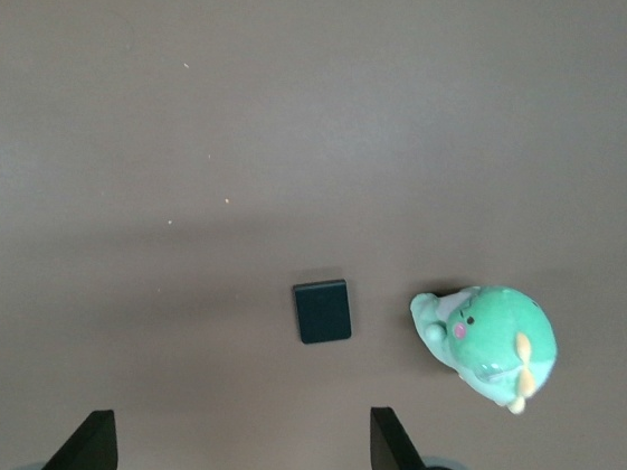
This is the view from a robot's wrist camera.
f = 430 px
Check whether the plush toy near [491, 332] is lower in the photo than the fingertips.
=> no
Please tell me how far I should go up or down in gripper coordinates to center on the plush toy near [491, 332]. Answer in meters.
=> down 0.044
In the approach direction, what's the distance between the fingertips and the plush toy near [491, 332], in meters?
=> 0.258
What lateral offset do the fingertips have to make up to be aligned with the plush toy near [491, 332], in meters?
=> right 0.231
